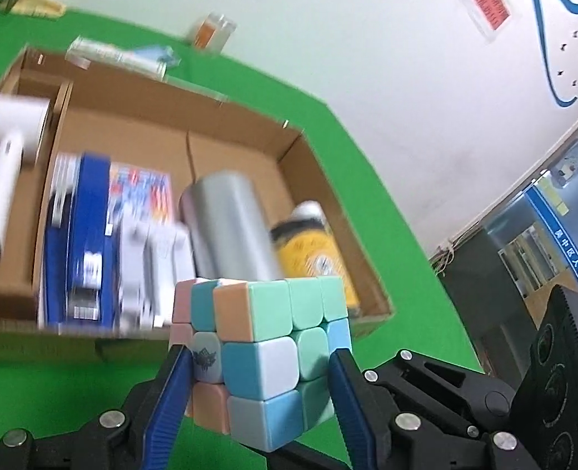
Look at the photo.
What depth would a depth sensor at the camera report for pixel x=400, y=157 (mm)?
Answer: From the look of it, pixel x=400, y=157 is 1535 millimetres from the camera.
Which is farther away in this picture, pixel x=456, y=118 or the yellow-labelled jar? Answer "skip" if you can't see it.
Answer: Depth comparison of pixel x=456, y=118 and the yellow-labelled jar: the farther is pixel x=456, y=118.
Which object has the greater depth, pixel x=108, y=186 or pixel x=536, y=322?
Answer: Between pixel x=108, y=186 and pixel x=536, y=322, the one lying at greater depth is pixel x=536, y=322.
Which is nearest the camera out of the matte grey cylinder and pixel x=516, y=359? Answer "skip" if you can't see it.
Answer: Depth-wise, of the matte grey cylinder and pixel x=516, y=359, the nearer is the matte grey cylinder.
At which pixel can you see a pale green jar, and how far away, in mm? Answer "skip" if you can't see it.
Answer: skip
